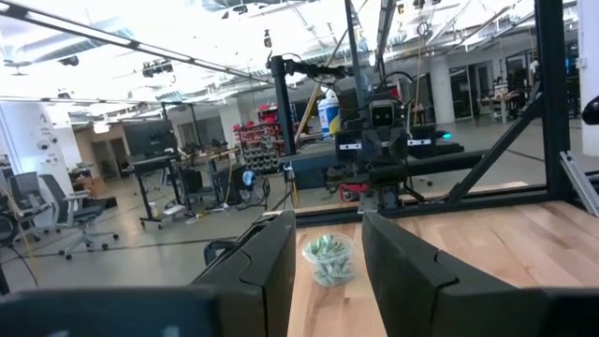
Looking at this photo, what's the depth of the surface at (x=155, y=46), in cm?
That's 458.4cm.
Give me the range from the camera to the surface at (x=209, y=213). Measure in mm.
4166mm from the camera.
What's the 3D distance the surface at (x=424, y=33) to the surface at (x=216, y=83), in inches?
It comes to 137.9in.
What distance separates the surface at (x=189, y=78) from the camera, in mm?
5180mm, roughly.
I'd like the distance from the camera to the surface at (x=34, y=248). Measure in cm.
About 377.7cm.
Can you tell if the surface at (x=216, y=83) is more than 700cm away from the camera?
No
